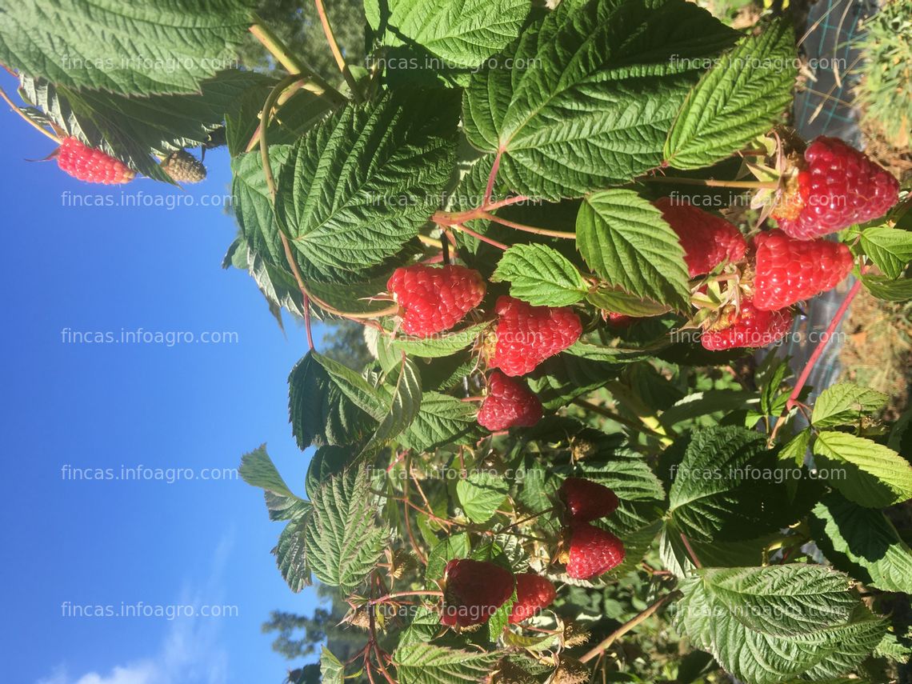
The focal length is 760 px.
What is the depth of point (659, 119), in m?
0.147
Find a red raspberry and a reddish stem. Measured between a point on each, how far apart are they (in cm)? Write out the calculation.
Red raspberry: at (838, 190), depth ≈ 14.1 cm
Reddish stem: at (816, 356), depth ≈ 20.5 cm
Offset in the image plane ≈ 4.2 cm
Depth offset = 20.5 − 14.1 = 6.4 cm
Straight-line distance = √(offset in the image plane² + depth offset²) = √(4.2² + 6.4²) = 7.7 cm
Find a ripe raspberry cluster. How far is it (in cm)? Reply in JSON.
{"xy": [510, 334], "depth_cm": 18.0}
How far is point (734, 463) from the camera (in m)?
0.223
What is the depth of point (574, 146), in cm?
15.4
